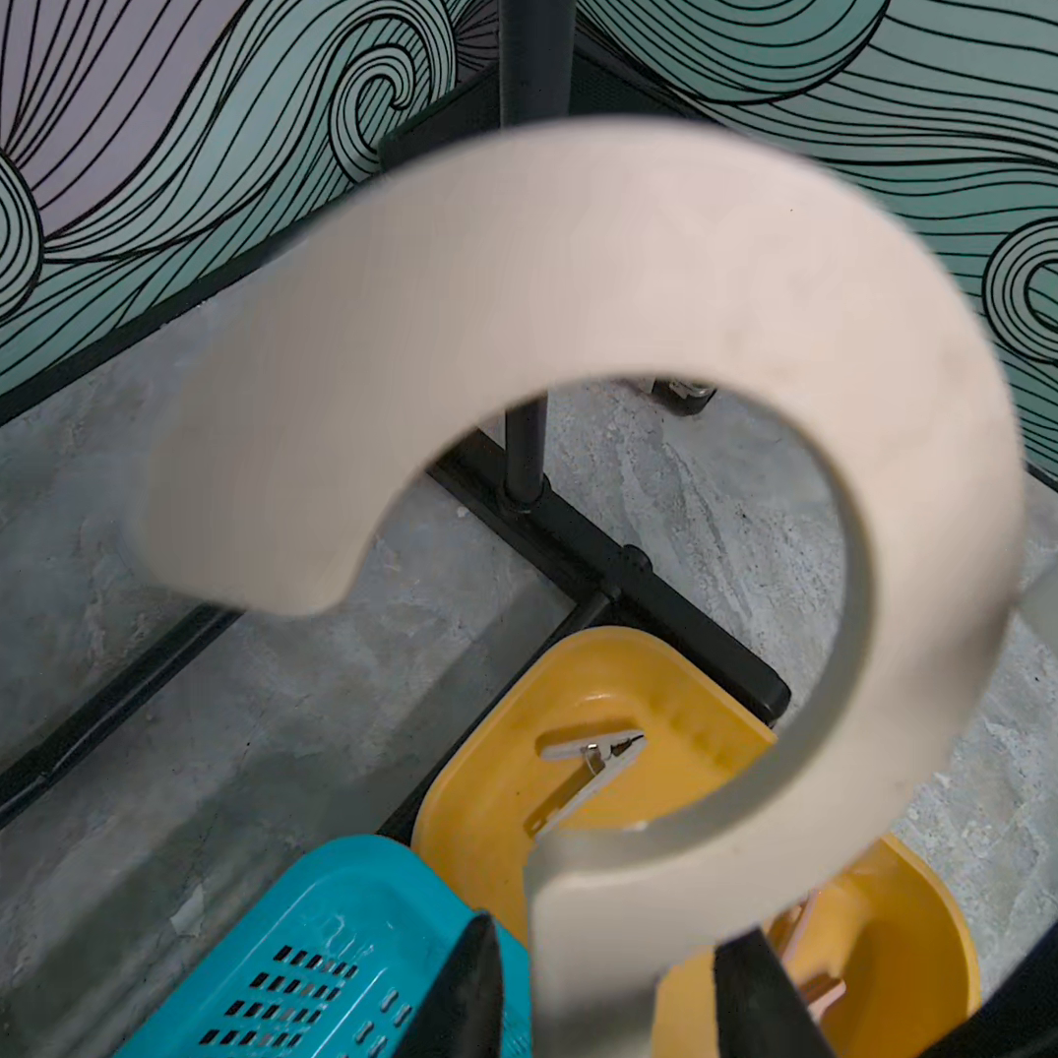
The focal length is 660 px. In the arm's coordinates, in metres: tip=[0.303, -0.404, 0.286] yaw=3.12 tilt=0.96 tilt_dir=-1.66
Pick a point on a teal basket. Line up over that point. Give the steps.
Teal basket: pixel (271, 1041)
Spot straight below the gripper: (611, 930)
Offset right in the image ~ -0.118 m
Offset up in the image ~ -0.037 m
Image right, in the arm's axes = (cos(yaw), sin(yaw)) = (cos(3.12), sin(3.12)) = (-1.000, 0.022)
Image up, in the arm's axes = (-sin(yaw), cos(yaw)) = (-0.022, -1.000)
Move = offset right * image right + offset up * image up = -0.118 * (-1.000, 0.022) + (-0.037) * (-0.022, -1.000) = (0.119, 0.034) m
Goal = tip + move = (0.303, -0.404) + (0.119, 0.034) = (0.422, -0.370) m
Distance to move = sqrt(0.119**2 + 0.034**2) = 0.124 m
Lined up before the move (within 0.02 m)? 0.124 >= 0.02, so no
